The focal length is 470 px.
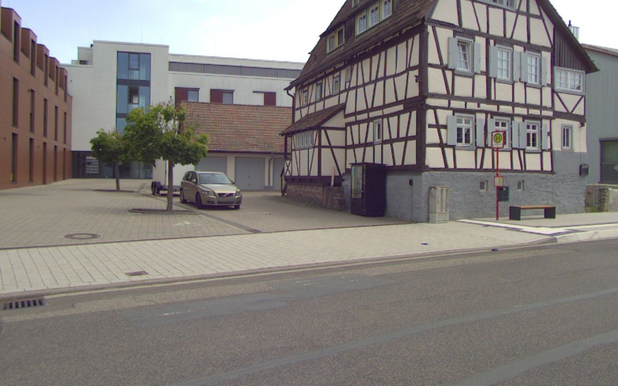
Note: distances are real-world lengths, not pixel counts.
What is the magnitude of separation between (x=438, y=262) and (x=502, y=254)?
194 centimetres

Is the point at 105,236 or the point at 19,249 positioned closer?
the point at 19,249

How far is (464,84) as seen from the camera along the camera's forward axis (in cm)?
1725

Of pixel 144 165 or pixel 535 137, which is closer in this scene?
pixel 535 137

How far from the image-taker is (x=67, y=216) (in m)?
12.0

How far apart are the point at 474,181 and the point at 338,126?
6288mm

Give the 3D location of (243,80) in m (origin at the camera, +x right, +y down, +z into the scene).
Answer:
(-6.46, -10.61, 45.49)

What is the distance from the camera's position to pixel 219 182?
18147 mm

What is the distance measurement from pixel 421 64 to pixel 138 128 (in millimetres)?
9632

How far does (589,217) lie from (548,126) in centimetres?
454

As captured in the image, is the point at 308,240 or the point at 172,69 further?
the point at 172,69

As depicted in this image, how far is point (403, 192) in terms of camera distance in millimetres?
16937

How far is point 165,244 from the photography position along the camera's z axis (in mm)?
9425

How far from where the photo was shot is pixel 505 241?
1232cm

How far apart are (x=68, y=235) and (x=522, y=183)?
16580mm

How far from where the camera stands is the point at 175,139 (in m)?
15.0

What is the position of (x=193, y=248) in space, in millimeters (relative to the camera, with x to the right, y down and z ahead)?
(-2328, 1064, 9368)

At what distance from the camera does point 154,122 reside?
14980 millimetres

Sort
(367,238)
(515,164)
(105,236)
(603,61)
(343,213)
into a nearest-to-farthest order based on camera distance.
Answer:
(105,236) → (367,238) → (343,213) → (515,164) → (603,61)

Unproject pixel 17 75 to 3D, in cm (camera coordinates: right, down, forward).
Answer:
(-1634, -634, 2485)

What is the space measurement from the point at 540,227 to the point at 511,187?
5.11 m

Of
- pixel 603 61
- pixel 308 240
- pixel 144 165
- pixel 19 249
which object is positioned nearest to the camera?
pixel 19 249

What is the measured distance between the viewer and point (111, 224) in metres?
11.1
